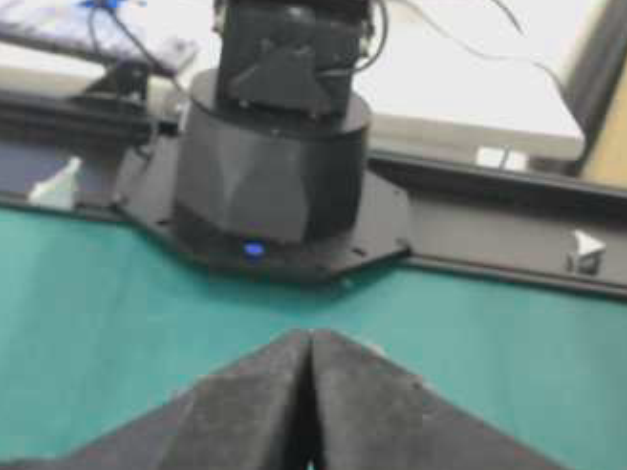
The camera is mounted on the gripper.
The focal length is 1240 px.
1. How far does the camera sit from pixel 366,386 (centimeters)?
12.7 centimeters
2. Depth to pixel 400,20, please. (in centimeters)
170.4 centimeters
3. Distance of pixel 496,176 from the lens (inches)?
38.1 inches
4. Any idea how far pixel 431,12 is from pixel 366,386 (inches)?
64.7 inches
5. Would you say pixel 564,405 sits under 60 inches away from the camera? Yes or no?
Yes
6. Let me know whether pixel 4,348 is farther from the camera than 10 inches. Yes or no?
Yes
